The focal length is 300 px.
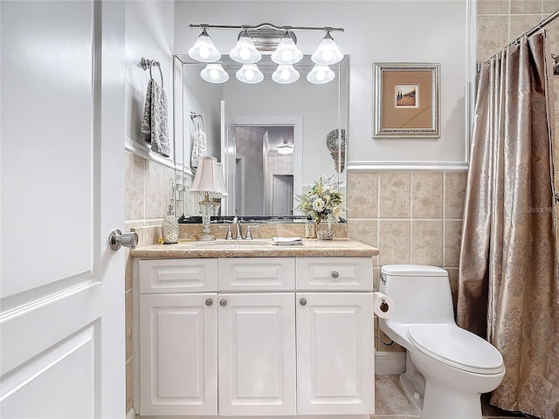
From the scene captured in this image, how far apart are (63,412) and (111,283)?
11.1 inches

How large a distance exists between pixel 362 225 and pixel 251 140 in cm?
93

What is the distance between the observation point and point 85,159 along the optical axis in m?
0.67

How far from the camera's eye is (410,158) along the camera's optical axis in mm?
1979

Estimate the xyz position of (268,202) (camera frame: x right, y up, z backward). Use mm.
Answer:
(-74, 44, -2039)

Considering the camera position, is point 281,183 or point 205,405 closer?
point 205,405

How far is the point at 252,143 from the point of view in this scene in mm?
2039

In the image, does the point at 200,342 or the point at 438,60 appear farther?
the point at 438,60

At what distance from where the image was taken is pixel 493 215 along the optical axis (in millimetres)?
1644

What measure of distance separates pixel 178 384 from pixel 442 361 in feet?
3.91

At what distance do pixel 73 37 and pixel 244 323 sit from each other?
122 centimetres

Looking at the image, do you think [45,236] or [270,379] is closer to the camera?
[45,236]

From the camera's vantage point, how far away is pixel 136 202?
1.50m

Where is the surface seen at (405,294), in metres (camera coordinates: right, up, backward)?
(0.72, -0.49, -1.72)

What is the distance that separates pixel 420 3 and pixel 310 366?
230 centimetres

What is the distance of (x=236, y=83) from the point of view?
203 cm

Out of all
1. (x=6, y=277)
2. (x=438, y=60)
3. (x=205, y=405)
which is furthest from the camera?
(x=438, y=60)

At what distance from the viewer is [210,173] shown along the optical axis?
74.0 inches

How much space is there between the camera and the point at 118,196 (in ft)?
2.66

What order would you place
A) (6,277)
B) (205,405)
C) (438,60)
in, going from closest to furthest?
(6,277) → (205,405) → (438,60)

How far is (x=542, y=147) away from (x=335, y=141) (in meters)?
1.08

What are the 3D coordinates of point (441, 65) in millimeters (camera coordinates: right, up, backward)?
(1057, 937, -1967)

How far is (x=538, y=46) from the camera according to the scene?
4.94 feet
